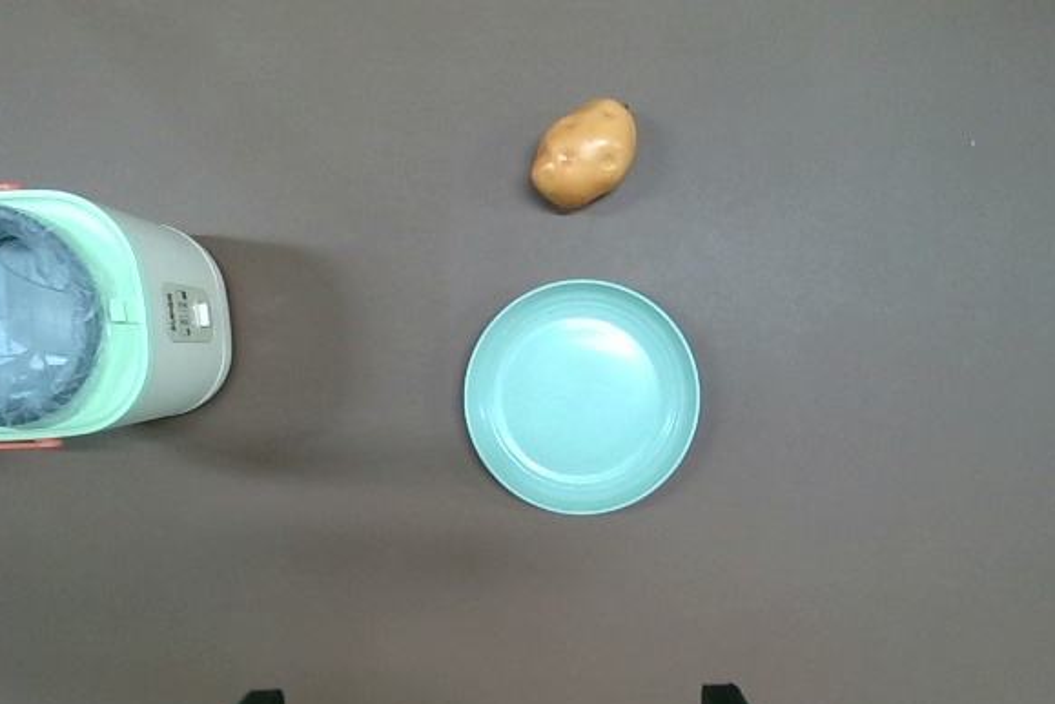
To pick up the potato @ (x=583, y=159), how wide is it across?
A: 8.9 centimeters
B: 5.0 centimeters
A: 8.9 centimeters
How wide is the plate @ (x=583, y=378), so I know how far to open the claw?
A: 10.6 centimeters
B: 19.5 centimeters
B: 19.5 centimeters
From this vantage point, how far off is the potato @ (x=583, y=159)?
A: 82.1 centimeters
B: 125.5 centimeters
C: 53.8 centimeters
C: 53.8 centimeters
